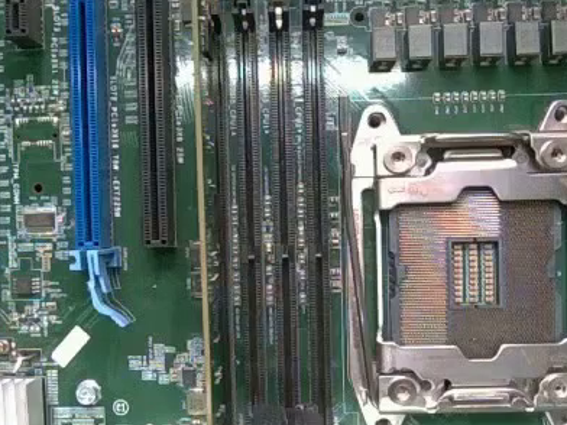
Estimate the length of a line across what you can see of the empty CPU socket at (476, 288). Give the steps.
Real size ≈ 8.4 cm
Endpoints: (474, 133), (479, 412)
Apparent size = √((479 - 474)² + (412 - 133)²) = 279 px
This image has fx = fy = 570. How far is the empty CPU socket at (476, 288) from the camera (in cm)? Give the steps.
Distance = focal length · real size / apparent size = 570 · 8.4 / 279 = 17.2 cm
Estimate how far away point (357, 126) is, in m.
0.175
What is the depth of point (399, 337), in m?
0.173
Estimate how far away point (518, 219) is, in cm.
17.1
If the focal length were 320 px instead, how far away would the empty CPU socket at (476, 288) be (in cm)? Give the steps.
Distance = focal length · real size / apparent size = 320 · 8.4 / 279 = 9.6 cm
